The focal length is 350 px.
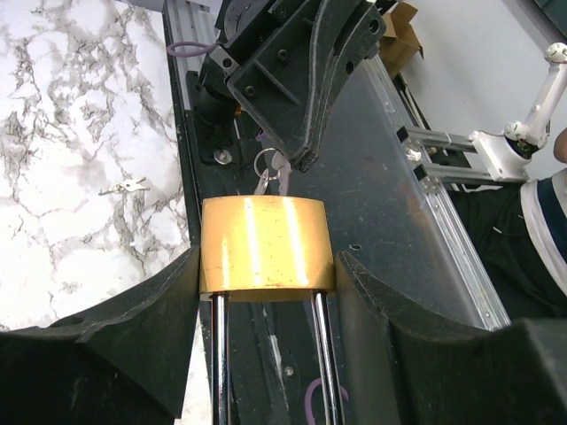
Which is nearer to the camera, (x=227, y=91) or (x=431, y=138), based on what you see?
(x=227, y=91)

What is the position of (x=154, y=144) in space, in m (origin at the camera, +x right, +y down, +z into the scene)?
(-0.198, -0.109, 0.522)

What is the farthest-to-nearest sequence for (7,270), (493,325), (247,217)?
(493,325)
(7,270)
(247,217)

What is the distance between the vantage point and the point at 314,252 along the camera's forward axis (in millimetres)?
145

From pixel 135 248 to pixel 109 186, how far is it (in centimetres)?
9.4

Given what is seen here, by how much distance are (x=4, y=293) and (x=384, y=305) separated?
0.417 meters

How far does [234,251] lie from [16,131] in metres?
0.458

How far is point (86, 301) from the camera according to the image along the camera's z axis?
38.4cm

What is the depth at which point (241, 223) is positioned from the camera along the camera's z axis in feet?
0.471

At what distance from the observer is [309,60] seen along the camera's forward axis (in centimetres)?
19.0

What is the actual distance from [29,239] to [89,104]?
0.223 meters

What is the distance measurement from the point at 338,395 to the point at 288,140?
12.2 centimetres

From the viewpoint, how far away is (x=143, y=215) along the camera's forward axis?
461 mm

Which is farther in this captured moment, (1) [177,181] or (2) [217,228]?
(1) [177,181]

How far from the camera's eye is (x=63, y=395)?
0.183 ft

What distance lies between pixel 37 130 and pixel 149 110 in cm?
15.6

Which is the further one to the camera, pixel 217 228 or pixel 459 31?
pixel 459 31

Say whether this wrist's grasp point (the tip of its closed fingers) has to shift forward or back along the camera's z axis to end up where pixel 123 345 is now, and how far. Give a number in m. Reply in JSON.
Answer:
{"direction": "back", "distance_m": 0.080}

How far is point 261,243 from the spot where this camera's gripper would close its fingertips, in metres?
0.013

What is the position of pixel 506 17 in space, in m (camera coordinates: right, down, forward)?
(1.285, -1.164, 2.002)

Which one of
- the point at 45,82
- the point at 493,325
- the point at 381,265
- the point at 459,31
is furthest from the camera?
the point at 459,31

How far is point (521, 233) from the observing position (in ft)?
2.551

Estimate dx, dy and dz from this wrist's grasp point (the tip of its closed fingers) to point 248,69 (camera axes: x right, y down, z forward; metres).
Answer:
(-0.017, -0.109, 0.063)

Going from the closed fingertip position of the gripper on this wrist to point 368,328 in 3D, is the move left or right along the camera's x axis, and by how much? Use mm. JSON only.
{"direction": "right", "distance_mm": 27}

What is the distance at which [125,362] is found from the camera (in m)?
0.070

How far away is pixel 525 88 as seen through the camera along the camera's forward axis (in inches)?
75.99

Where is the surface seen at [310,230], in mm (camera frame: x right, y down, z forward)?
(11, 6, 150)
